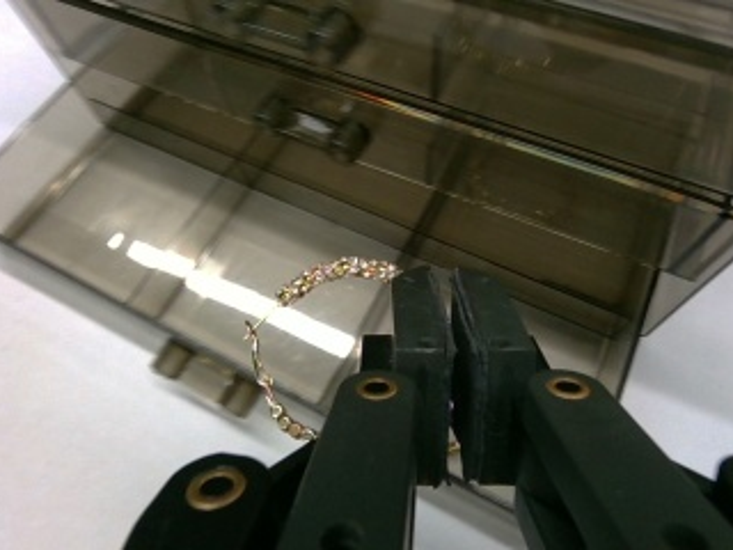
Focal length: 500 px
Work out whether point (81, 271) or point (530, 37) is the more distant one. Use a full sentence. When point (81, 271) and point (530, 37) are compared by camera distance, the farther is point (81, 271).
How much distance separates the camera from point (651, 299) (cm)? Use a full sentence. From the lens, point (651, 299) is about 14.5 centimetres away.
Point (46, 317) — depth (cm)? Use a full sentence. The range from the camera to point (46, 317) is 18.5 centimetres.
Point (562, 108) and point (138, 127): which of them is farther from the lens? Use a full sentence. Comparing point (562, 108) with point (138, 127), the object at greater depth is point (138, 127).
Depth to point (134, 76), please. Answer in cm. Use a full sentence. From the viewpoint of this photo, point (134, 76) is 17.7 centimetres away.
